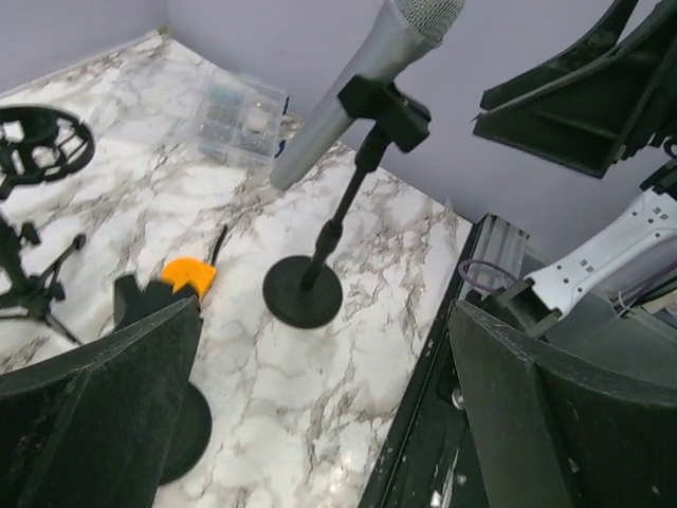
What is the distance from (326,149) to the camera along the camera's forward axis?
1.223ft

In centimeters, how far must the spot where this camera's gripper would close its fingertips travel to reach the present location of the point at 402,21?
21.2

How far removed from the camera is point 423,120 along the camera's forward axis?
0.337 metres

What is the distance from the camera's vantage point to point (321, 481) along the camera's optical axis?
44.4 centimetres

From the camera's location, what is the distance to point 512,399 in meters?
0.096

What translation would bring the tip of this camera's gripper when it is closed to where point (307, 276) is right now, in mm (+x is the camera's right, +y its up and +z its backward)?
(-37, -4, -385)

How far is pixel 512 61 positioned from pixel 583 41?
346mm

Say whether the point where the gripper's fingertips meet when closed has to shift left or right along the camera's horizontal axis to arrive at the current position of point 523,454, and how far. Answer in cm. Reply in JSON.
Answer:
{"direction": "right", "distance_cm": 4.6}

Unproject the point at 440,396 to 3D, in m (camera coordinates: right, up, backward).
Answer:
(0.131, -0.181, -0.546)

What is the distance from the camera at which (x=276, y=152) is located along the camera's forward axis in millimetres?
670

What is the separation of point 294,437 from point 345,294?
0.207 metres

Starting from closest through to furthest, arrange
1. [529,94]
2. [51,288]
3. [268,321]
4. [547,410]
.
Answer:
[547,410] → [529,94] → [51,288] → [268,321]

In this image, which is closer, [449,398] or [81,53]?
[449,398]

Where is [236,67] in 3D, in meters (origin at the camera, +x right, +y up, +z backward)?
(-0.211, 0.386, -0.829)

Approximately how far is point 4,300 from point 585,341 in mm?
811

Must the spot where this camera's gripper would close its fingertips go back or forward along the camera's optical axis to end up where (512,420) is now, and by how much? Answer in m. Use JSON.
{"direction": "back", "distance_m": 0.054}

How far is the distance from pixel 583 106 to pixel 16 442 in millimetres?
280

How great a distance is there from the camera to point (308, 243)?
0.623 metres

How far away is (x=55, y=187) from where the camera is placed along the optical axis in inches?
21.26

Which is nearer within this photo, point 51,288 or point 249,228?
point 51,288

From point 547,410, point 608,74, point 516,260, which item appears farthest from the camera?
point 516,260

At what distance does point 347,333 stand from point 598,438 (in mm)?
499

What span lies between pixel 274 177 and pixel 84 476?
34.7 cm

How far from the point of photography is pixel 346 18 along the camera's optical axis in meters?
0.677

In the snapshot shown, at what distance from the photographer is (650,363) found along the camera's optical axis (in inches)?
28.33

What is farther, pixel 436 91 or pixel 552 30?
pixel 436 91

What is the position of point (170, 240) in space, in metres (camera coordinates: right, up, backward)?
(-0.227, 0.024, -0.550)
